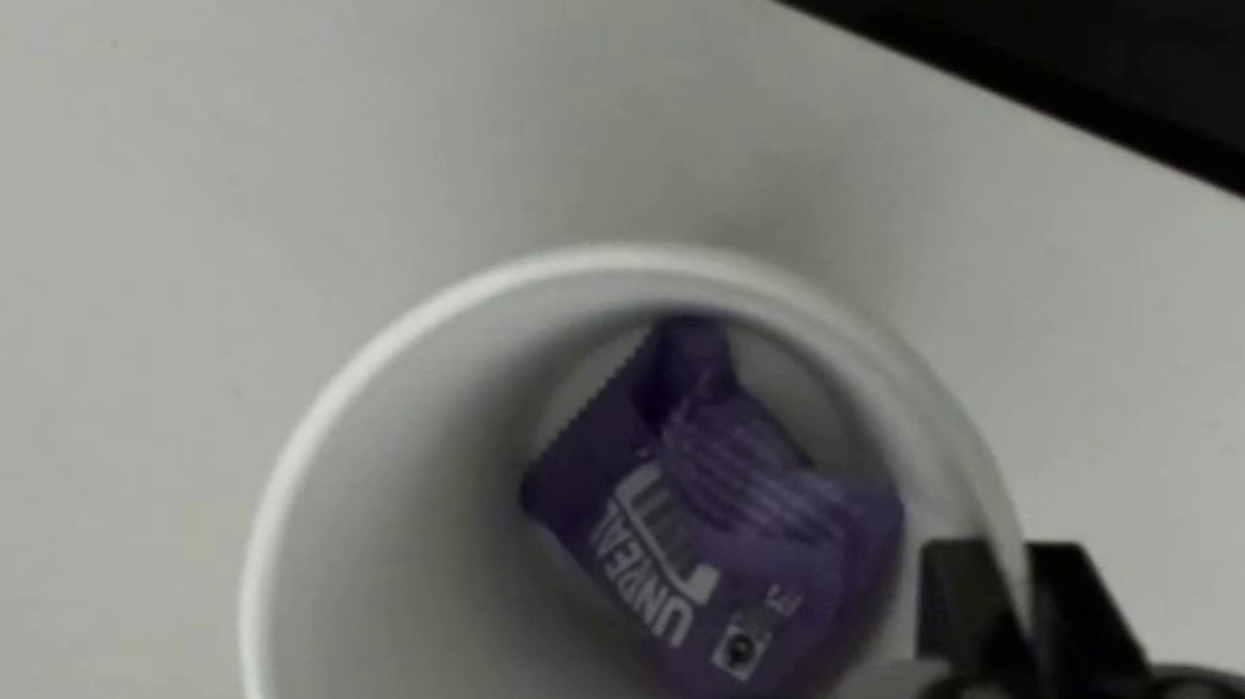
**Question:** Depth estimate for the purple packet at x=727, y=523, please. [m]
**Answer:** 0.231 metres.

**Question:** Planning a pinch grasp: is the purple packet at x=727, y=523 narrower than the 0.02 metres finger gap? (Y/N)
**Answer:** N.

